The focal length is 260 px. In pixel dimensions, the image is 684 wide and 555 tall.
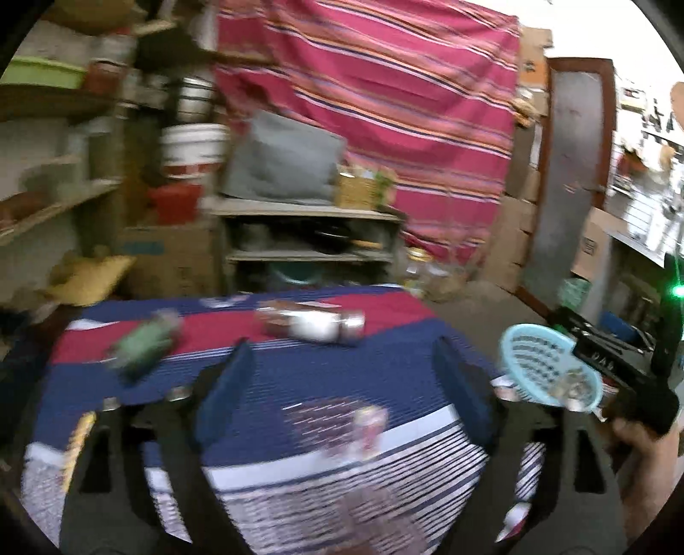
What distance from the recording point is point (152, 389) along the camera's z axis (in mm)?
259

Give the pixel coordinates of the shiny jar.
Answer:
[314,325]

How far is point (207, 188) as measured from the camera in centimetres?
98.5

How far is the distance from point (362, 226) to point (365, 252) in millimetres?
115

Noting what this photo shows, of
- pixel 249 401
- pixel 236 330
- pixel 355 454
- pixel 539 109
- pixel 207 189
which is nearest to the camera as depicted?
pixel 355 454

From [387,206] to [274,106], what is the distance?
713mm

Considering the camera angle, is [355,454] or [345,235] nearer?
[355,454]

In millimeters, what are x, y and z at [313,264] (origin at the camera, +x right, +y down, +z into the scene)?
(-131, -36, 1231)

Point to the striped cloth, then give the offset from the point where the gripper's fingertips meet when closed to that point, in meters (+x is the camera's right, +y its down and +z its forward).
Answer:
(397, 367), offset (0.081, 0.103, 0.230)

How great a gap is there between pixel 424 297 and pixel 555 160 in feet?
4.423

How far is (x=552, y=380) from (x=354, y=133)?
130.3 cm

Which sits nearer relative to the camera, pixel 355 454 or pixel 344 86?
pixel 355 454

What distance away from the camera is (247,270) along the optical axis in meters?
1.128

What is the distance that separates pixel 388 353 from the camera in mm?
385

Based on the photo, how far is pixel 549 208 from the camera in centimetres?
134.6

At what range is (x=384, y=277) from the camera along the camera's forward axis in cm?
121.2

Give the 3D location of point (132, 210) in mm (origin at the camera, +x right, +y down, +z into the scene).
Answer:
(-786, -234, 746)

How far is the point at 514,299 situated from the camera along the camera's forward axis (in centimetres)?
165.2

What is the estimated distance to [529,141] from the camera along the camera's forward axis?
1.369 meters
